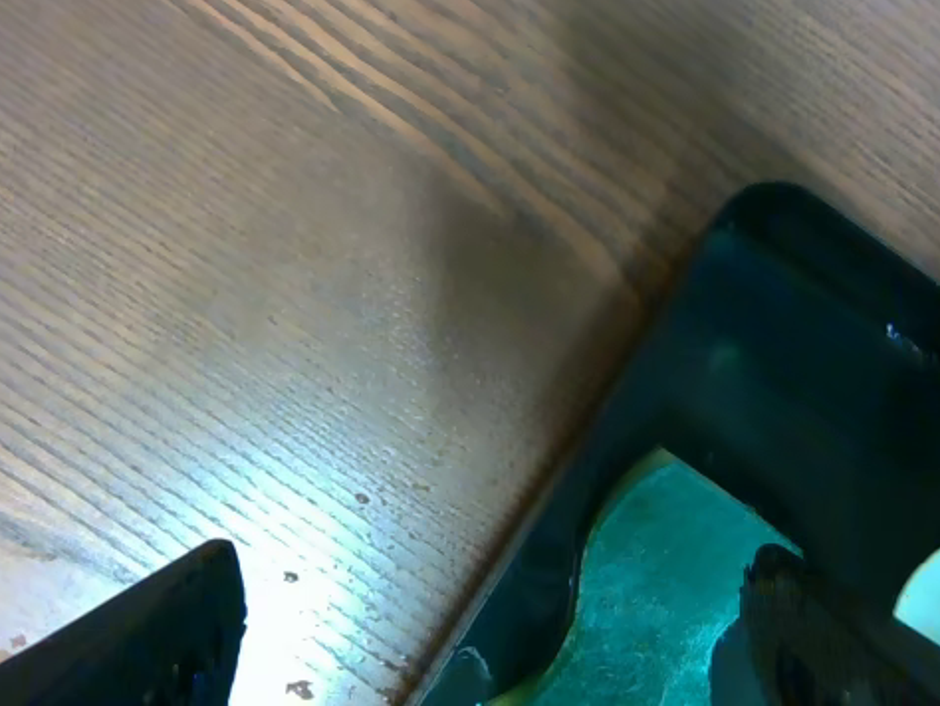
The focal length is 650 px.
Q: Advance the TCP 2 in along its approach direction: would it remain short of the green sponge located at (659, 570)?
A) No
B) Yes
A: B
Q: From this vantage point, how far off is the smaller rectangular black tray located at (887, 411)?
A) 21.8 in
B) 10.3 in
A: B
Q: Which direction and how far sideways to align the fingertips with the smaller rectangular black tray located at (887, 411)?
A) 6.4 in left
B) 6.4 in right
A: B
Q: Align with the green sponge located at (659, 570): left or right?
A) left
B) right
A: B
